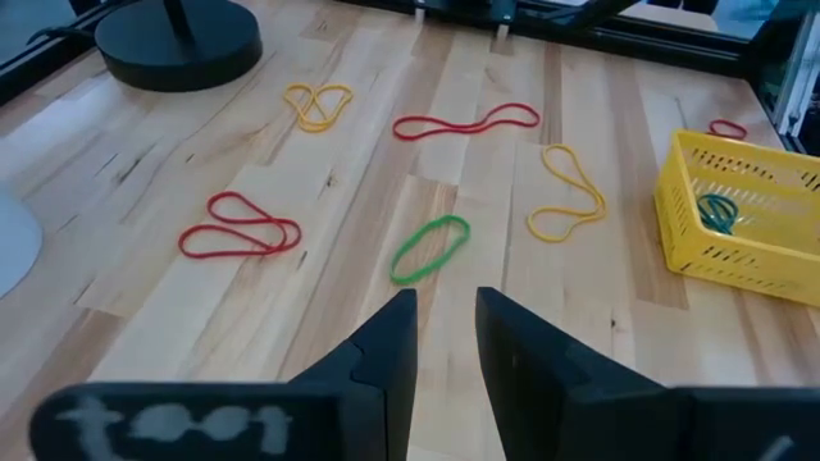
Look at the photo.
Viewed in portrait after an anticlockwise quarter-turn, does the white plant pot at (21, 232) lie toward the top or bottom? -> bottom
Which way, left or right, should the robot turn its wrist to bring the shallow yellow plastic bin at (761, 260) to the middle of the picture? -> right
Moving the white plant pot at (21, 232) which way, right or left, would make it more off-centre in the picture? -> left
